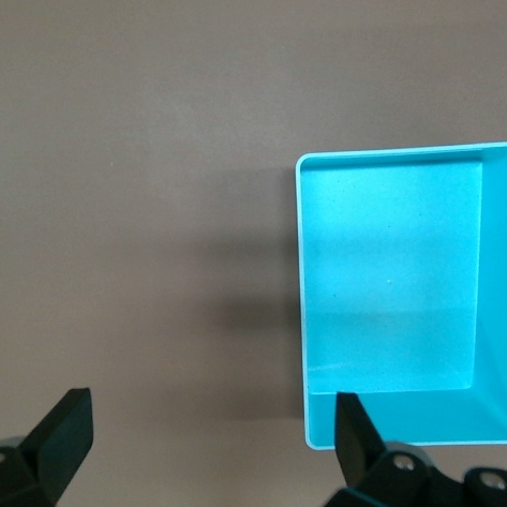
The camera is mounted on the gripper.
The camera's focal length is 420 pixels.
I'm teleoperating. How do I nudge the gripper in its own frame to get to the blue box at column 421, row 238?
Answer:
The TCP reaches the blue box at column 421, row 238 after a tool-frame translation of 23.3 centimeters right, 3.5 centimeters up and 35.1 centimeters forward.
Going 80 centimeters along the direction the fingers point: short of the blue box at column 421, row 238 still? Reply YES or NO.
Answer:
NO
